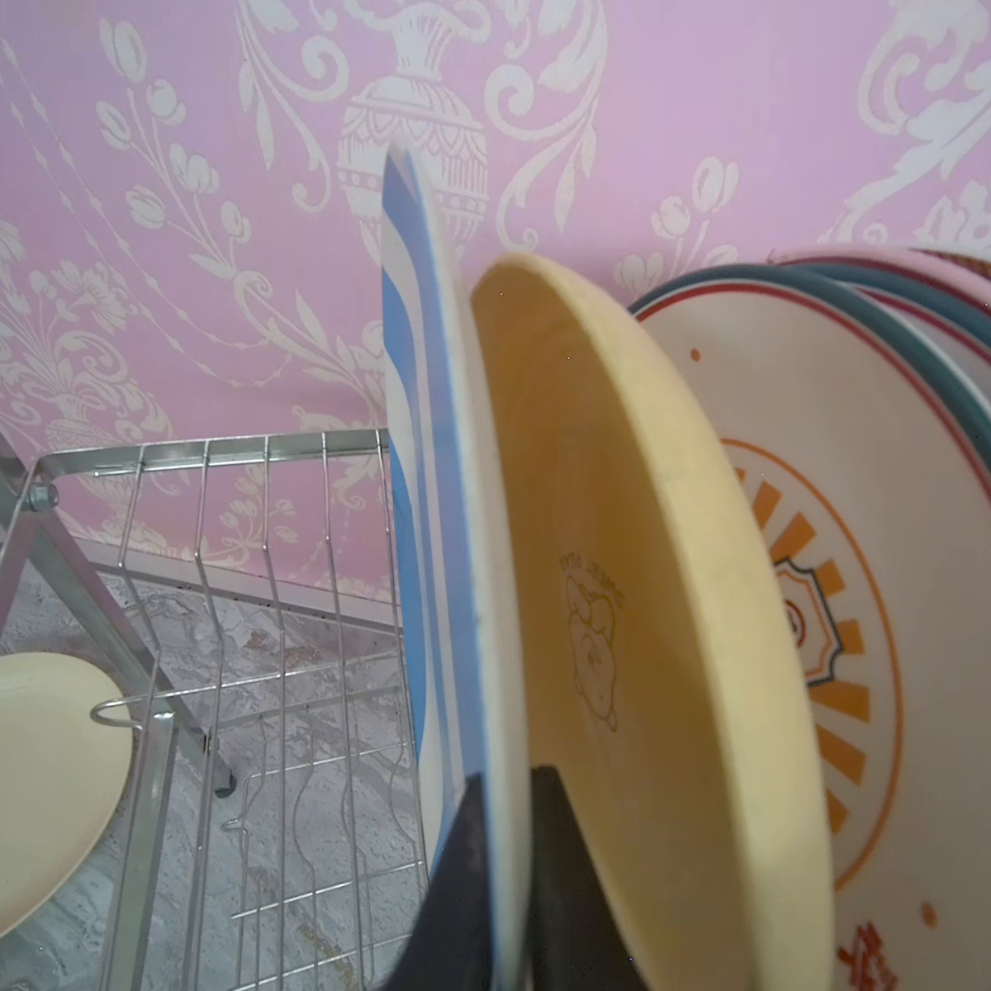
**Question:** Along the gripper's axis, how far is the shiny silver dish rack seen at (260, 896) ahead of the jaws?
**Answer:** approximately 17.4 centimetres

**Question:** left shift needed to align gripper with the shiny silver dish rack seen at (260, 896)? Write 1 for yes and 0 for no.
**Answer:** 1

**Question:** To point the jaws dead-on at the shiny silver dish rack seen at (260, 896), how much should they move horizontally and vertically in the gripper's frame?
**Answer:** 17.8 centimetres to the left and 34.4 centimetres down

